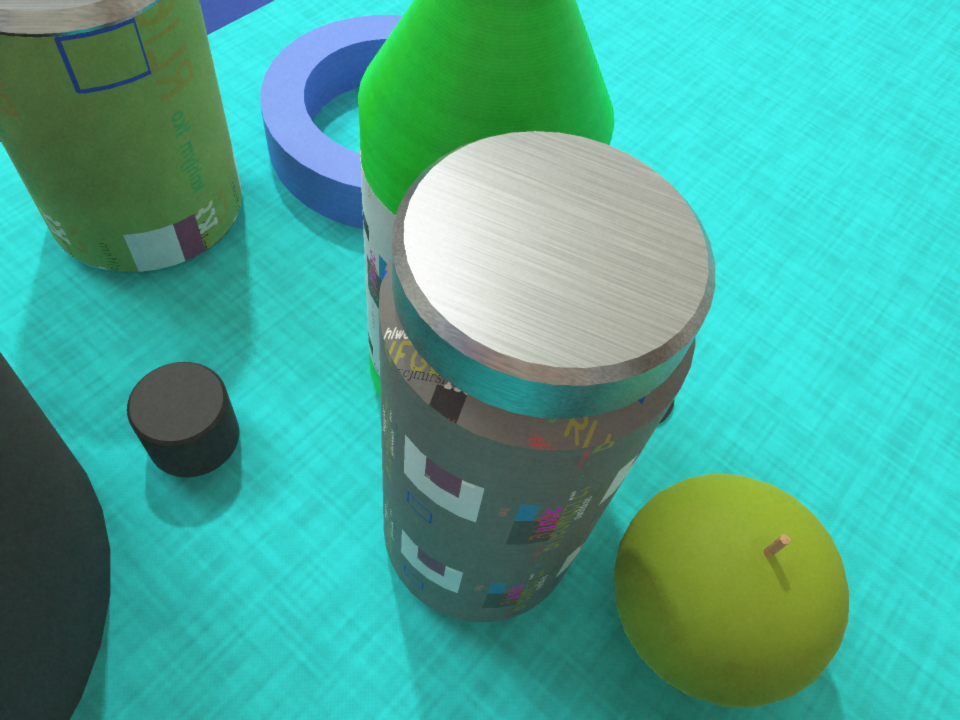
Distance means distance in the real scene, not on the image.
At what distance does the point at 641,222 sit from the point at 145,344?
0.209 m

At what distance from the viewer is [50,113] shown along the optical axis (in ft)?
0.755

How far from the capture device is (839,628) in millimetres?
202

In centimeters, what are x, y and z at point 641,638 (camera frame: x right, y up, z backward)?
(4.4, -7.6, -21.2)

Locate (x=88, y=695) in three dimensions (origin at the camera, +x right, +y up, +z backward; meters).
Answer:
(-0.111, -0.095, -0.220)

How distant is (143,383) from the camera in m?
0.245

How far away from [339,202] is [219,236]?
0.048 meters

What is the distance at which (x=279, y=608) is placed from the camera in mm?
238

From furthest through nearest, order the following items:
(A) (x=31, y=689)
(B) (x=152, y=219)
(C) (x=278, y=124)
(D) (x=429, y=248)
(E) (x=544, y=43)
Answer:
(C) (x=278, y=124) → (B) (x=152, y=219) → (A) (x=31, y=689) → (E) (x=544, y=43) → (D) (x=429, y=248)

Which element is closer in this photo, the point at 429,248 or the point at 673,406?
the point at 429,248

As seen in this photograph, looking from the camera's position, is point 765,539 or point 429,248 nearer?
point 429,248

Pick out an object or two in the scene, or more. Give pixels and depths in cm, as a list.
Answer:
- cylinder (184, 419): 24.0 cm

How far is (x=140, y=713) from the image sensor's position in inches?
8.63

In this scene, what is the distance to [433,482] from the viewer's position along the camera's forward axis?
16.2 centimetres

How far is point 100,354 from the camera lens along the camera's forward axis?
0.914 feet

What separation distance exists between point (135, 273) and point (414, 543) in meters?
0.171

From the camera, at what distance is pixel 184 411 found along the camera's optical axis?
24.2 centimetres

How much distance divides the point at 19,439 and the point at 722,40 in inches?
15.06
